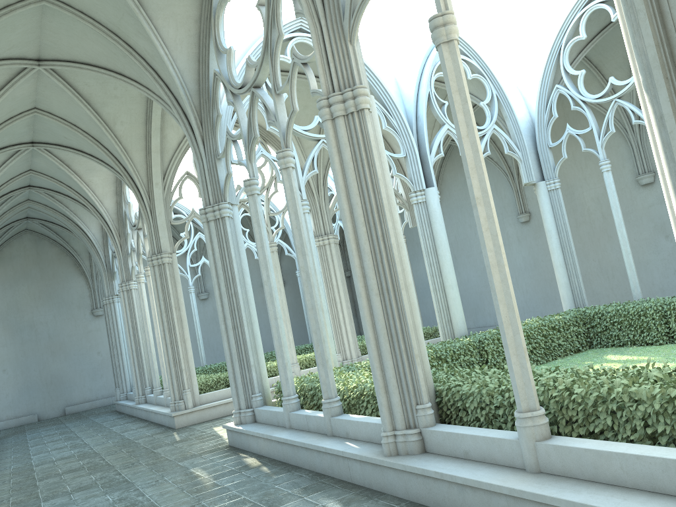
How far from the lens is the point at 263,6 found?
796 centimetres

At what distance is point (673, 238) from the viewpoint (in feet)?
52.9

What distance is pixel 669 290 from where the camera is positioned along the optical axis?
645 inches

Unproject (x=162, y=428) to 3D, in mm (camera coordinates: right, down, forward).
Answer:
(-4152, 4136, 13816)

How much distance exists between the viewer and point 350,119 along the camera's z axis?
6046 millimetres

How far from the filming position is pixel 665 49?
3.04 meters

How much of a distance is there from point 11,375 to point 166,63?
61.2 feet

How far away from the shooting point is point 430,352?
10527 mm

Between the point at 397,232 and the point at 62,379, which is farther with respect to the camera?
the point at 62,379

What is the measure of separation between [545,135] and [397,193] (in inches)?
199

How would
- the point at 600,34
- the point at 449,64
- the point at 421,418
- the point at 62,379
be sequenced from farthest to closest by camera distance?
the point at 62,379, the point at 600,34, the point at 421,418, the point at 449,64

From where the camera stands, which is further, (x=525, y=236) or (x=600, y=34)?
(x=525, y=236)

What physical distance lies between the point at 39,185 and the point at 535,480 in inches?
731

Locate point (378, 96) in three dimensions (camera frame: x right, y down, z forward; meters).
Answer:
(0.86, -3.33, 12.38)

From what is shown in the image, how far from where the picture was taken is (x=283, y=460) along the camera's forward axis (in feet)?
26.1

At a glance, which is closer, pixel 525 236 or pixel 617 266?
pixel 617 266

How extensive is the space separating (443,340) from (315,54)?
7.42m

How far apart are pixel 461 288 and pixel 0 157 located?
658 inches

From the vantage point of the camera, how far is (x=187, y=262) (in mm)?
23072

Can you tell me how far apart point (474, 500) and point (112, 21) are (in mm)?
9044

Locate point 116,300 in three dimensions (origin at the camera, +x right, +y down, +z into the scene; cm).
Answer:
(-791, 169, 2091)

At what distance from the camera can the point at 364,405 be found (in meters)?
7.28

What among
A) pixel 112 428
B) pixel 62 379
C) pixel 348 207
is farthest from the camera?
pixel 62 379
